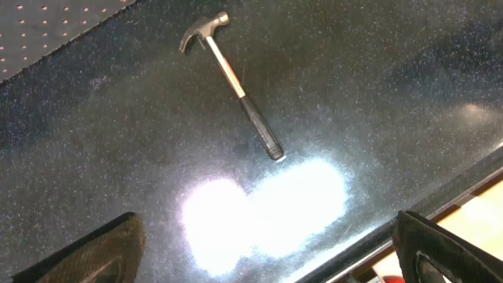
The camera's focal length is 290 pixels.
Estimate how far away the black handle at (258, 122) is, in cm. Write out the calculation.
Real size ≈ 8.3 cm
Edge pixels: (244, 97), (279, 158)
Size in the image = √((279 - 244)² + (158 - 97)²) = 70 px
Depth = focal length · real size / size in the image = 290 · 8.3 / 70 = 34.4 cm
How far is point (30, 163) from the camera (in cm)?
33.6
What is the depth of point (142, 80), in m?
0.337
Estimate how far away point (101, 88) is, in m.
0.337
